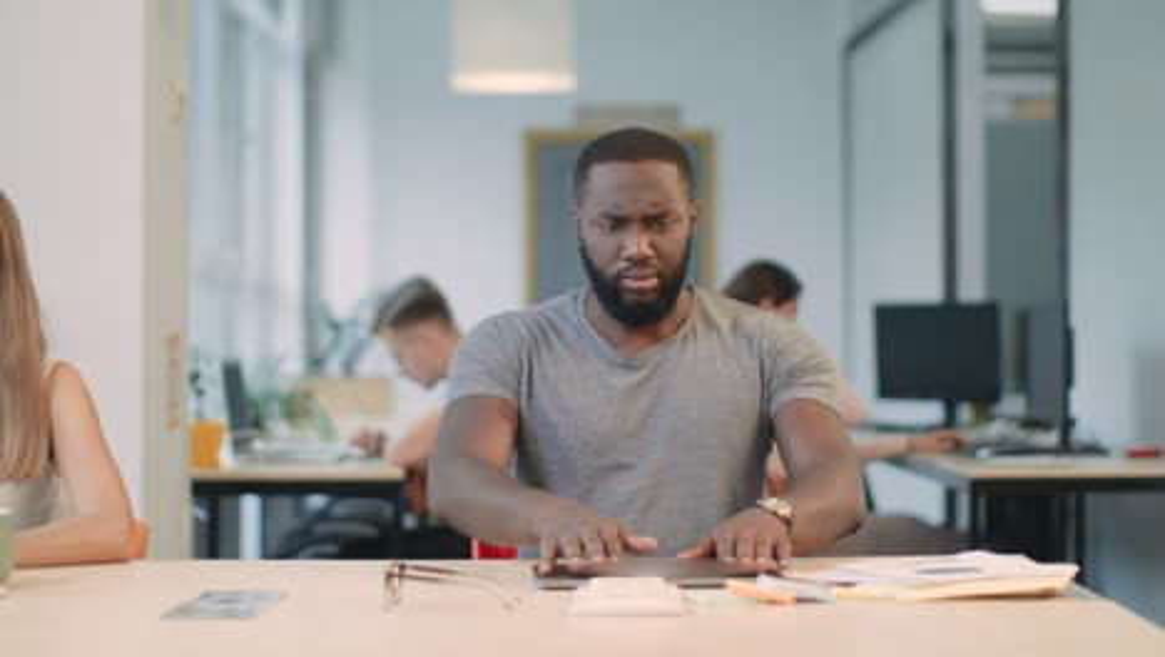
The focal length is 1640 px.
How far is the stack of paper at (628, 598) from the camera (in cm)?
192.8
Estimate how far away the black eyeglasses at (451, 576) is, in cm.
209.6
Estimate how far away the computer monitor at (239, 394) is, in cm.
525.8
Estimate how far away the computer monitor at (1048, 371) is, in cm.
522.7
